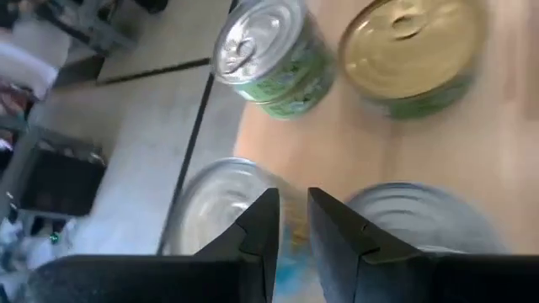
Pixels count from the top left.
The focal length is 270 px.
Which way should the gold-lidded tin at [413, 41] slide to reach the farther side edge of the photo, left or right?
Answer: left
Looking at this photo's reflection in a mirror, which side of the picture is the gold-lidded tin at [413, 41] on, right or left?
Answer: left
